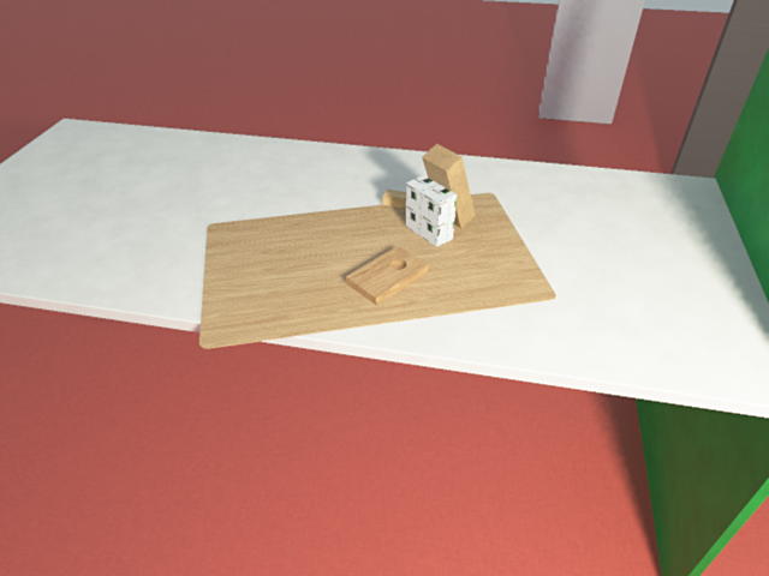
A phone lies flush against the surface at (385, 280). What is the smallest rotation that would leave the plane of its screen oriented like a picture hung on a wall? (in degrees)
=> 90 deg.
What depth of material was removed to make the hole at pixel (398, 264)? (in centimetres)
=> 1.2 centimeters.
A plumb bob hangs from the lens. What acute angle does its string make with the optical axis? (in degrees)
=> 48 deg.
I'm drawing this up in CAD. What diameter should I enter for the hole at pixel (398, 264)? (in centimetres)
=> 3.2 centimeters.
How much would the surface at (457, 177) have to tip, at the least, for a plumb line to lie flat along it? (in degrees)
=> 0 deg.
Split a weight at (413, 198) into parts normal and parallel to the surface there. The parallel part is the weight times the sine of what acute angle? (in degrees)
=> 90 deg.
